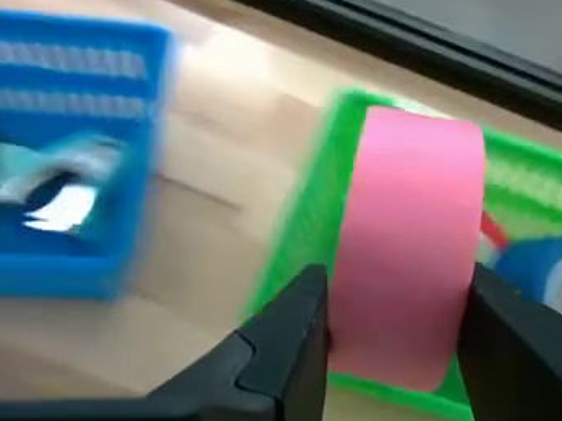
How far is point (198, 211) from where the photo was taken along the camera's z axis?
0.817 ft

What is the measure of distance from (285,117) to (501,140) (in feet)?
0.378

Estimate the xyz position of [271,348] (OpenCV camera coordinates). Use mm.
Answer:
(-1, 19, 72)

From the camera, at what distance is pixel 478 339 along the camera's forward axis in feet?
0.302

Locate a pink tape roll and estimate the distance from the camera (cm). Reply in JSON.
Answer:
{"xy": [400, 237], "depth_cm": 9.1}

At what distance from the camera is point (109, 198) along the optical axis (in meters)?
0.235

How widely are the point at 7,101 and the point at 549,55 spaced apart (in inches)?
68.21

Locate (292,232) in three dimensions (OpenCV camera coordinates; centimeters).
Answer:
(0.4, 0.7, 18.2)

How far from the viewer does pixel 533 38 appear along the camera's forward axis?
164.1cm

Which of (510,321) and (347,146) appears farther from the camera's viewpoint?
(347,146)

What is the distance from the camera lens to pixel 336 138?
0.207 m

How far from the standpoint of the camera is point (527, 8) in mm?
1720

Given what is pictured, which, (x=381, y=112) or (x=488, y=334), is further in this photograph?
(x=381, y=112)

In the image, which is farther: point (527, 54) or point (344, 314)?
point (527, 54)

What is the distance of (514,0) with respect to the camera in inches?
68.37

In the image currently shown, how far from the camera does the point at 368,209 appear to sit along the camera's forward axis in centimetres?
9.2

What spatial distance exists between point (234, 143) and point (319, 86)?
0.061 m

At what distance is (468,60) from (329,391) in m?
0.191
